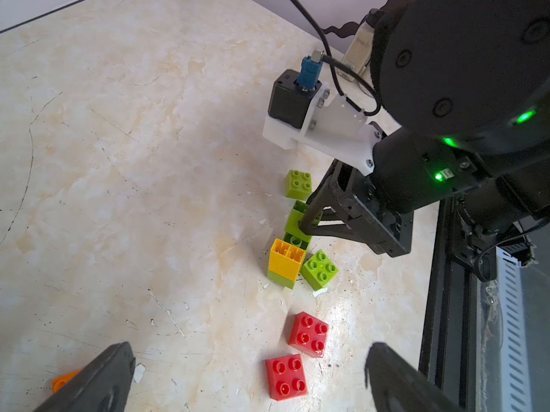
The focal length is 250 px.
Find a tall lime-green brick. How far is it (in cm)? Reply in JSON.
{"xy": [299, 184], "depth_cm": 34.3}
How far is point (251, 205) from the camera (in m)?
0.34
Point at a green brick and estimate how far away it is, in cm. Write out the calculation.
Position in the image: (319, 270)
Edges: (307, 280), (330, 261)
Apparent size = sqrt((330 - 307)^2 + (280 - 261)^2) = 30 px
Physical size: about 3.6 cm
Distance = focal length * physical size / apparent size = 250 * 3.6 / 30 = 30.0 cm
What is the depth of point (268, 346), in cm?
26.3
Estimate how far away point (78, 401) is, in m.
0.07
